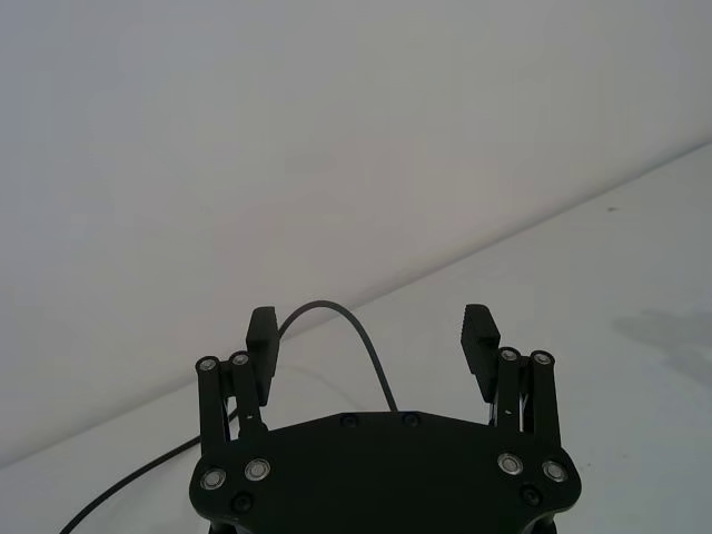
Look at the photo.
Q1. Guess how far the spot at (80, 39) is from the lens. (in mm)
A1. 265

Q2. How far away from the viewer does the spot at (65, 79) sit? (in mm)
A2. 267

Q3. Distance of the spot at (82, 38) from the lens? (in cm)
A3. 26.5

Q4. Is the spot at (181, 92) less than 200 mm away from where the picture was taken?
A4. No

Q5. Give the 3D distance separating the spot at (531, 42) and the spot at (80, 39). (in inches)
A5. 16.1

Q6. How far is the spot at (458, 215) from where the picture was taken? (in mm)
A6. 498

